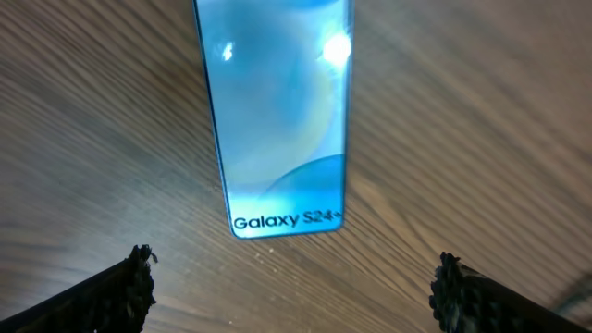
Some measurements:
Input: Is the spot at pixel <277, 112> less than 100 millimetres out from the lens?
Output: No
Input: Is the spot at pixel <200, 84> less than 400 millimetres out from the lens?
Output: Yes
Input: Is the spot at pixel <524, 300> less than 100 millimetres out from the lens?
Output: Yes
Input: Is the spot at pixel <448, 312> less than 200 millimetres out from the lens?
Output: Yes
Input: Is the spot at pixel <526, 212> less than 400 millimetres out from the lens?
Output: Yes
Input: Is the spot at pixel <400, 309> less than 400 millimetres out from the lens?
Output: Yes
